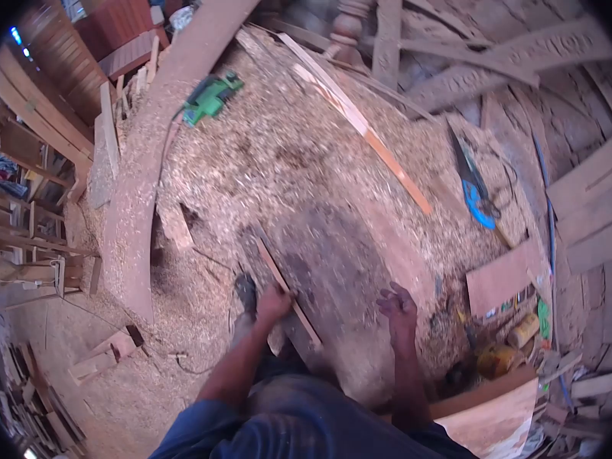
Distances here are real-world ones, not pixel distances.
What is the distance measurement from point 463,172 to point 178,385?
1.968 m

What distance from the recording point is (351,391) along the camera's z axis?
0.628m

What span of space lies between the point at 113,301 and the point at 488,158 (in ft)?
7.551

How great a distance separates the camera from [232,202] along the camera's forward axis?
748 millimetres

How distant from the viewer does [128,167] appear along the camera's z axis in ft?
2.775

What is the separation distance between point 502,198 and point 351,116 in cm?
64.4

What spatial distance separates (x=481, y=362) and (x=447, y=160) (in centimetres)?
81.0

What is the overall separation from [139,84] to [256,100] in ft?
3.232

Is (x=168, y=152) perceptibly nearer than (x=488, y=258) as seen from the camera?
No

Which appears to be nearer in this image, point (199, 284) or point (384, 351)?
point (384, 351)

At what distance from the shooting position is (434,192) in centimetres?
71.6

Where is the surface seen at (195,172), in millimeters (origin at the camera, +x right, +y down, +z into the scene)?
(-388, -202, 741)

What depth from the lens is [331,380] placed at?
2.080 ft

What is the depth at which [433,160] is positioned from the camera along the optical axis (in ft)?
2.280

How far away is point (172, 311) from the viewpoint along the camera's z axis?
1218mm

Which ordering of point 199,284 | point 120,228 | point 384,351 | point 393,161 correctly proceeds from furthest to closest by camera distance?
point 199,284 → point 120,228 → point 393,161 → point 384,351

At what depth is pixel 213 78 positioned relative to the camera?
68.8cm

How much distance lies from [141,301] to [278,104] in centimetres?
106.4

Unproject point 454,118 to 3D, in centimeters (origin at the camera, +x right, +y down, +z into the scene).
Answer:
(64.3, -48.7, 78.5)

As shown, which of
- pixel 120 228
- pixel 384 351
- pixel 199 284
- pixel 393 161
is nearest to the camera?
pixel 384 351

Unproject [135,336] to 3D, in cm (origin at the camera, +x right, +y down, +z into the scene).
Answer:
(-109.1, 67.2, 108.7)

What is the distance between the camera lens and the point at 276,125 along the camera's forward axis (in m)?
0.760

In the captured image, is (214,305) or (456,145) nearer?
(456,145)
